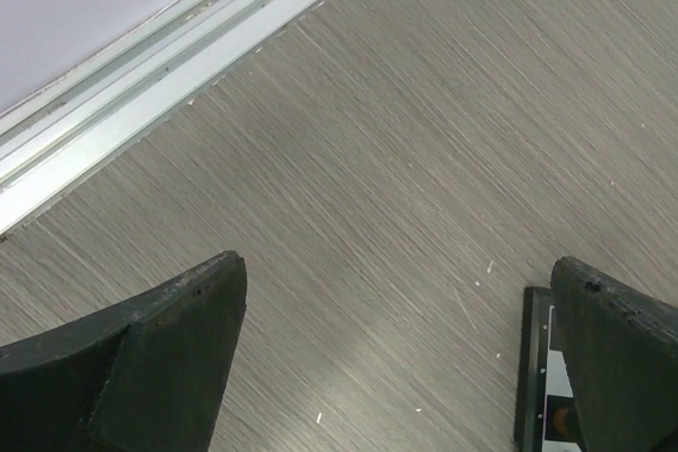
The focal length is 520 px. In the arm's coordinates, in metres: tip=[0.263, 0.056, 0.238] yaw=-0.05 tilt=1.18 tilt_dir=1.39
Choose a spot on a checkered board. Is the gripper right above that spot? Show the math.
Checkered board: at (545, 387)
Where the gripper would land: (300, 320)
Error right in the image ~ 0.176 m
Error up in the image ~ -0.044 m
Image right, in the arm's axes = (cos(yaw), sin(yaw)) = (cos(-0.05), sin(-0.05)) = (0.999, -0.050)
Image up, in the arm's axes = (-sin(yaw), cos(yaw)) = (0.050, 0.999)
Move = error right * image right + error up * image up = 0.176 * (0.999, -0.050) + (-0.044) * (0.050, 0.999) = (0.174, -0.053) m
Target = tip + move = (0.263, 0.056) + (0.174, -0.053) = (0.437, 0.003) m
Distance to move = sqrt(0.174**2 + (-0.053)**2) = 0.182 m
Lined up (within 0.02 m)? 0.182 >= 0.02, so no
